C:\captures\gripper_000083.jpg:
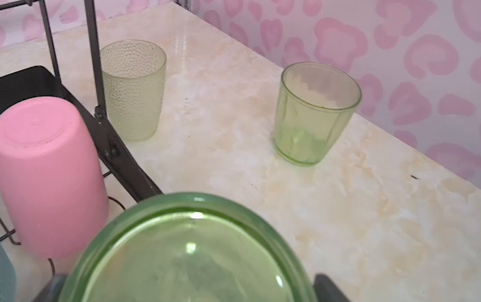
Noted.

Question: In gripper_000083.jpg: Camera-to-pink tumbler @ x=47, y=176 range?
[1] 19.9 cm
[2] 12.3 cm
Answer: 1

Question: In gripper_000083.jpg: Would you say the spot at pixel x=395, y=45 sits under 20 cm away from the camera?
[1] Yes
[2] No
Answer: 2

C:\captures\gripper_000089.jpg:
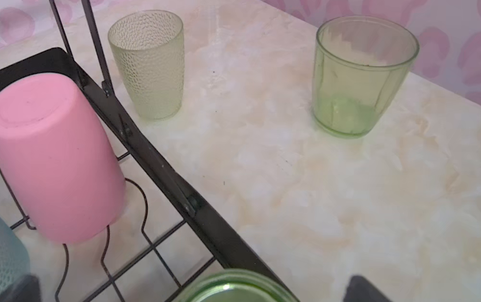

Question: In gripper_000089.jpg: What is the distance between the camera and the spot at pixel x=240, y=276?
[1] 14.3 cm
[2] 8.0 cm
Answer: 1

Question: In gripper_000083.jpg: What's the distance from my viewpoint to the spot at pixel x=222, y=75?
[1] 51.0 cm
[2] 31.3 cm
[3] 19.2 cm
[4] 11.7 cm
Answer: 1

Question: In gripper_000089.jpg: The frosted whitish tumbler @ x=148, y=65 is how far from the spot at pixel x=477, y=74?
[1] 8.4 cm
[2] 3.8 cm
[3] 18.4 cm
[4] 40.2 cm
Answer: 4

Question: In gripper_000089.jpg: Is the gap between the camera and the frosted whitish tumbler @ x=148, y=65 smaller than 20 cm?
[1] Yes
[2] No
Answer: 2

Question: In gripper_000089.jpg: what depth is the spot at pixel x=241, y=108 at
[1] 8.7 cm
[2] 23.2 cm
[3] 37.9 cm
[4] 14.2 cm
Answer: 3

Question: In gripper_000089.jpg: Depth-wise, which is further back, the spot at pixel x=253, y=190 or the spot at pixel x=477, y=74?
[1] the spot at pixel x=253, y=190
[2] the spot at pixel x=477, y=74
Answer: 2

